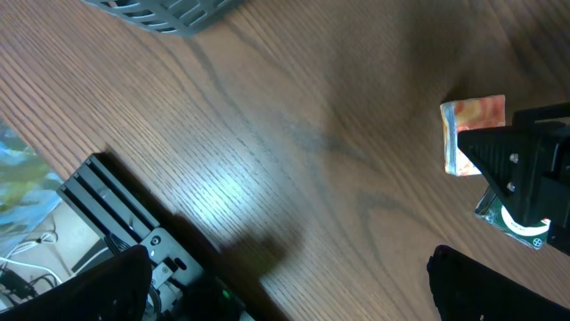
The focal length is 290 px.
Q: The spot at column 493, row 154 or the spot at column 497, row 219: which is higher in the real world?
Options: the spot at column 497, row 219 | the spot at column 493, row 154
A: the spot at column 493, row 154
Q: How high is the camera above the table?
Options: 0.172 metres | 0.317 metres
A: 0.317 metres
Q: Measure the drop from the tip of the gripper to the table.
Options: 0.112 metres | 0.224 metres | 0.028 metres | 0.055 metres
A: 0.224 metres
